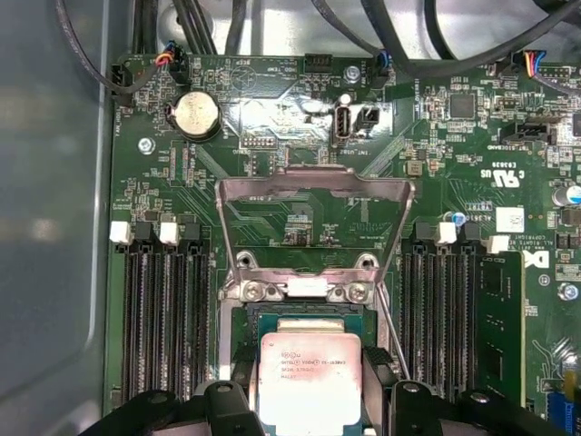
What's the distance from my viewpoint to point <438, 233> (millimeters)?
149
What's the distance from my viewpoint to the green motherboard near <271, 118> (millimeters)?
167
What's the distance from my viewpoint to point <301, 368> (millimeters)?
151
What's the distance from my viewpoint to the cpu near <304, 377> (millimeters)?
151
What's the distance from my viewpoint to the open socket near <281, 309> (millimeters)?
157
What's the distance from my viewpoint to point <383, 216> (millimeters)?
166
